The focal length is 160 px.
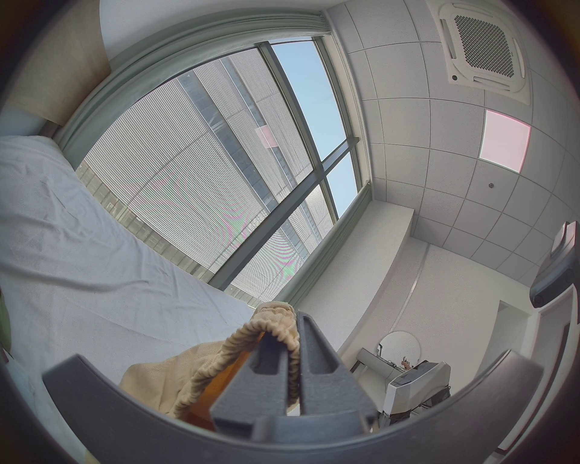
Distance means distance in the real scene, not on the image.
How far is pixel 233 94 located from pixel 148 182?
35.45 inches

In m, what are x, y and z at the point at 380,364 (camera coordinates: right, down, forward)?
(1.139, 1.659, 1.417)

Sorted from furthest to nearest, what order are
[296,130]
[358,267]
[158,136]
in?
[358,267] → [296,130] → [158,136]

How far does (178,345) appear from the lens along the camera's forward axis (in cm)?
37.7

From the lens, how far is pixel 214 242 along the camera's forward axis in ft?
4.087

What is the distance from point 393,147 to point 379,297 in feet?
7.119

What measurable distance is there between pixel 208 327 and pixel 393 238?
8.053ft

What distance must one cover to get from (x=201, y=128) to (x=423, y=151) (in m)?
2.333

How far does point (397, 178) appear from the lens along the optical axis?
2.009 metres

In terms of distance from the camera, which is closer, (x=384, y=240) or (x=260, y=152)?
(x=260, y=152)

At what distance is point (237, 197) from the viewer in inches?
50.05

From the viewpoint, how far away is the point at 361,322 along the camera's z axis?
1.766 m

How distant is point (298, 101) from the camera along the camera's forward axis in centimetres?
132.4

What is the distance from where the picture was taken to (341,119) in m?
1.840

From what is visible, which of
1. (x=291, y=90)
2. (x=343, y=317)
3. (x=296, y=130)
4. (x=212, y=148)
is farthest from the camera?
(x=343, y=317)

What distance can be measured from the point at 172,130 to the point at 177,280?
3.113 feet

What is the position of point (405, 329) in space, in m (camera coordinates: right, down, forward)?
(1.762, 1.468, 1.792)

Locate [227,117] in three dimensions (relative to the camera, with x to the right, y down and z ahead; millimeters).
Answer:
(-473, -872, 971)

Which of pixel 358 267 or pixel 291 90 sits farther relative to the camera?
pixel 358 267

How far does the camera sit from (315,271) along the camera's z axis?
202.1cm

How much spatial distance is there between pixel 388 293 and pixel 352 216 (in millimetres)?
1432

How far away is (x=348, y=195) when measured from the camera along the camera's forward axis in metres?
2.479

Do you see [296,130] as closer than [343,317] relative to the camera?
Yes
